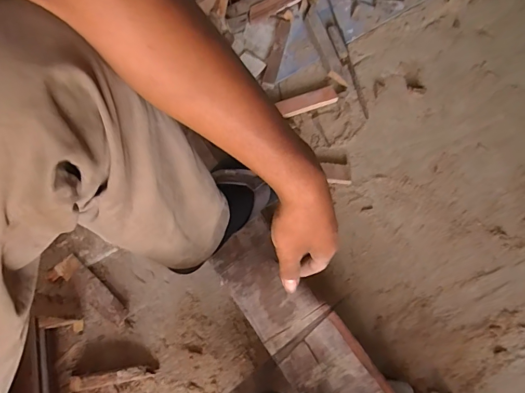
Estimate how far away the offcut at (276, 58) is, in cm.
85.6
